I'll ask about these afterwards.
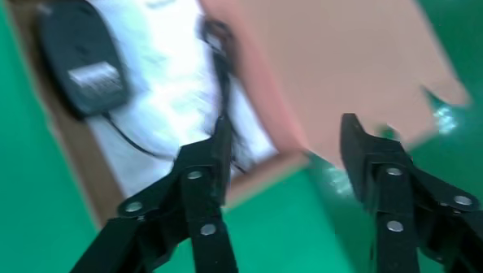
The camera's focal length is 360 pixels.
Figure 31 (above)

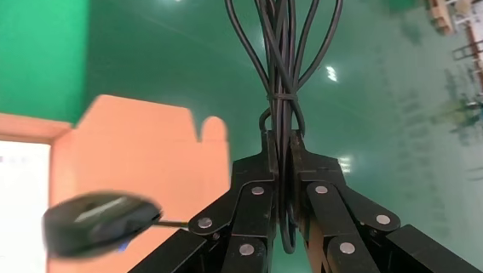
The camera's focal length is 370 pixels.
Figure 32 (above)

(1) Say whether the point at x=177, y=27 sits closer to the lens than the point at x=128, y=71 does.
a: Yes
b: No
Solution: b: No
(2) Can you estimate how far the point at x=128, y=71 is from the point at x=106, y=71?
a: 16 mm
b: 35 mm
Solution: b: 35 mm
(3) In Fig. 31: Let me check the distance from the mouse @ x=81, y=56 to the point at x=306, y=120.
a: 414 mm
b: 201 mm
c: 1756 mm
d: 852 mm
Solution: b: 201 mm
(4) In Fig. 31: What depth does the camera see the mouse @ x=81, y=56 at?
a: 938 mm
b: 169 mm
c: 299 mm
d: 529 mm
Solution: c: 299 mm
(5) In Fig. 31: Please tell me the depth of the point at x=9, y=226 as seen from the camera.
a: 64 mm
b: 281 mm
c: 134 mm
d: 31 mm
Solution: b: 281 mm
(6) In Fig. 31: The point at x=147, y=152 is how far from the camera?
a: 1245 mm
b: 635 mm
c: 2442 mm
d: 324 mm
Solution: d: 324 mm
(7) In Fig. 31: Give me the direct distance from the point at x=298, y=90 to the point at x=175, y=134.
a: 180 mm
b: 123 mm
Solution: b: 123 mm
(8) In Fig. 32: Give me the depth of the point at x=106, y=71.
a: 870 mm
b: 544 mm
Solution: b: 544 mm
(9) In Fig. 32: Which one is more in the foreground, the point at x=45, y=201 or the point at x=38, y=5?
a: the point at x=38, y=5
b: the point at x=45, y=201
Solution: b: the point at x=45, y=201
